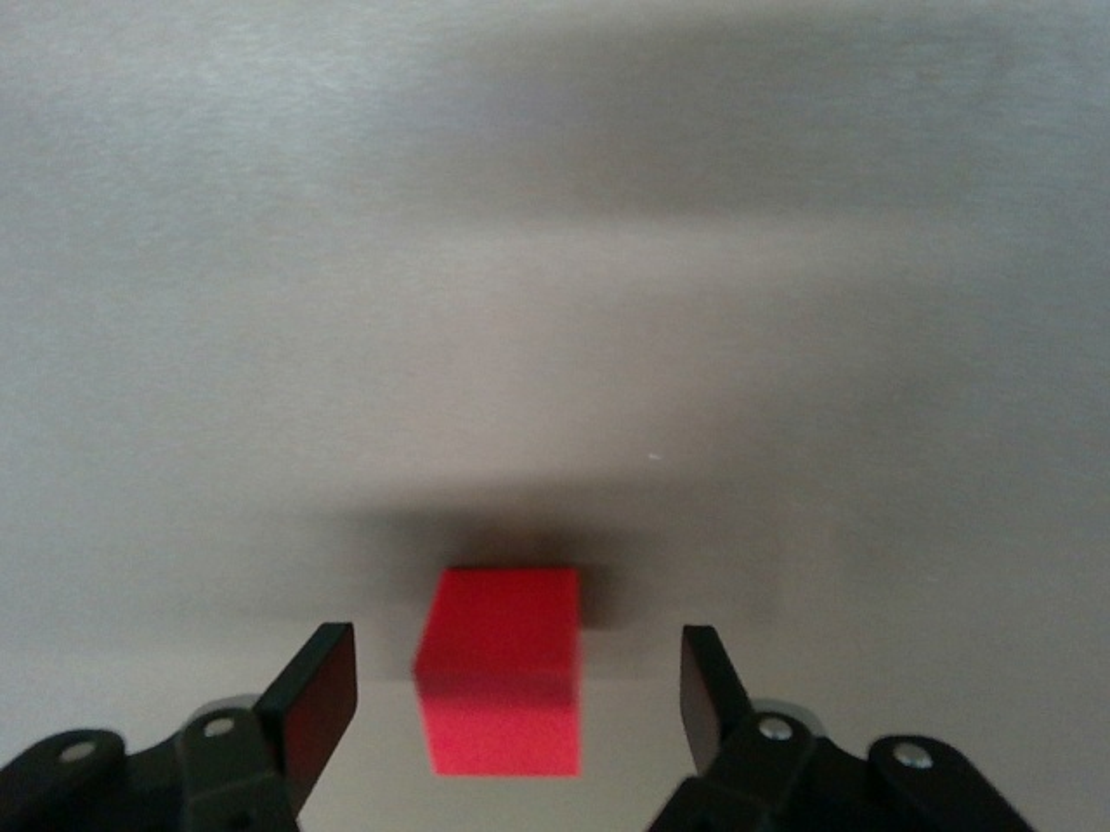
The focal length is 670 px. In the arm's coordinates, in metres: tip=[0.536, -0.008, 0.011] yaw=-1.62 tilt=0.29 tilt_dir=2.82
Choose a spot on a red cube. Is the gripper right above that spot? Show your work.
Red cube: at (498, 663)
Going straight down, the gripper lands at: (518, 677)
Gap right in the picture ≈ -0.001 m
Gap up in the picture ≈ 0.018 m
Picture right, in the arm's axes = (cos(yaw), sin(yaw)) = (cos(-1.62), sin(-1.62)) = (-0.049, -0.999)
Picture up, in the arm's axes = (-sin(yaw), cos(yaw)) = (0.999, -0.049)
Move = gap right × picture right + gap up × picture up = -0.001 × (-0.049, -0.999) + 0.018 × (0.999, -0.049) = (0.018, 0.000) m
Goal = tip + move = (0.536, -0.008) + (0.018, 0.000) = (0.554, -0.008) m
Length of the move = √(0.018² + 0.000²) = 0.018 m
Lined up (within 0.02 m)? 0.018 < 0.02, so yes
